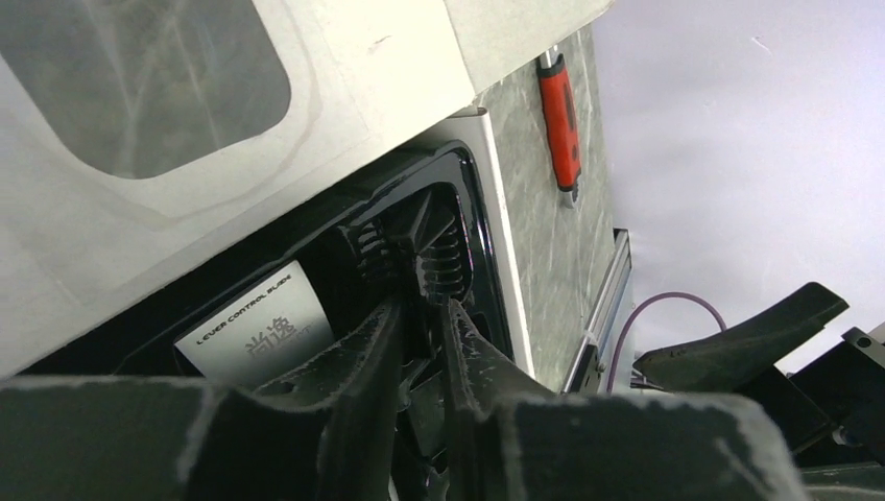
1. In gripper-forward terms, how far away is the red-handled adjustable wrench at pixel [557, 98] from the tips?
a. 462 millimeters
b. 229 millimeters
b. 229 millimeters
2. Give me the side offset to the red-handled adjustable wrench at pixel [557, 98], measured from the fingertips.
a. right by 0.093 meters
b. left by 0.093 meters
a. right by 0.093 meters
